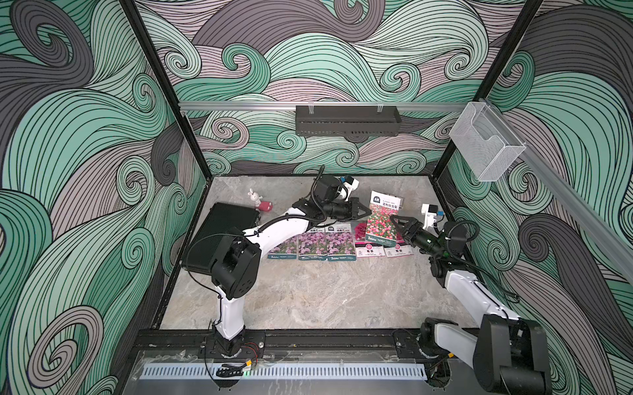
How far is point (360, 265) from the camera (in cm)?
92.9
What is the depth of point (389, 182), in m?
1.210
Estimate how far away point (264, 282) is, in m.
0.881
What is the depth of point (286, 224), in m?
0.583
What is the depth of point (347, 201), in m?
0.755
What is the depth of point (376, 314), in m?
0.811
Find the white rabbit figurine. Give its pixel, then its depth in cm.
(255, 196), 104.7 cm
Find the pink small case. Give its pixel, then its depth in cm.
(264, 205), 110.2 cm
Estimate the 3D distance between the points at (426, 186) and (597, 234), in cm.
67.0
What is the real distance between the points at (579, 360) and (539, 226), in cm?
34.7
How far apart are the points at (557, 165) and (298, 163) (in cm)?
93.8
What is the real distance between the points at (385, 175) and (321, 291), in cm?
70.0
